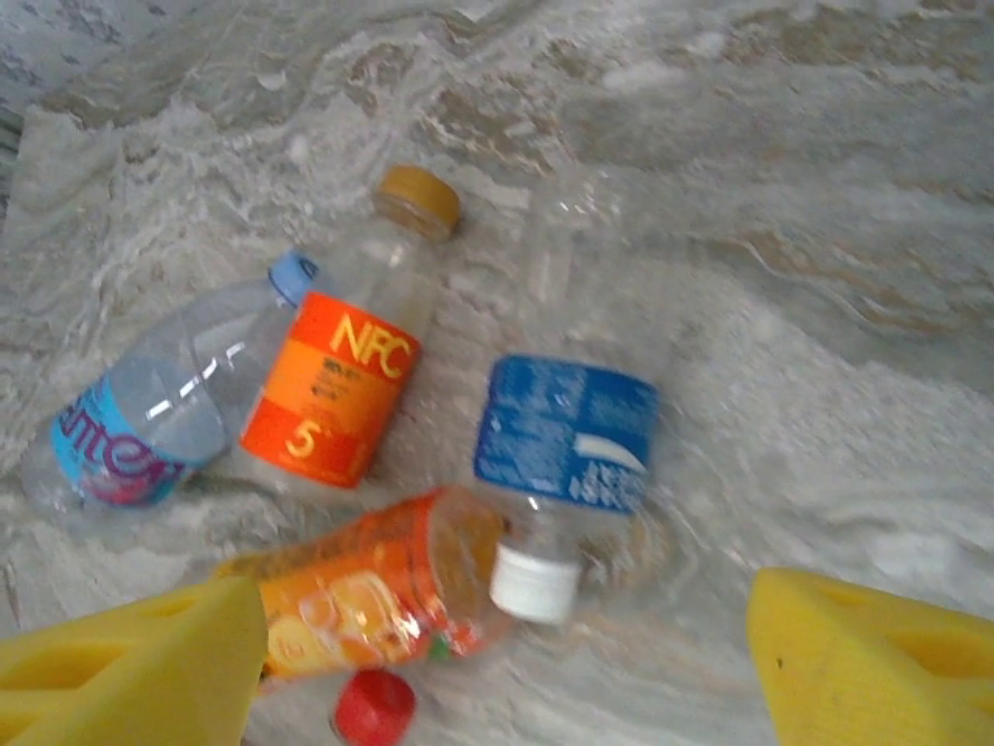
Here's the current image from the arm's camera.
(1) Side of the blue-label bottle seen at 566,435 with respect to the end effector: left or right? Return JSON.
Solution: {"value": "right"}
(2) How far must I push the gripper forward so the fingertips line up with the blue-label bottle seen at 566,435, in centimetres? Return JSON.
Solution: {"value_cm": 10.0}
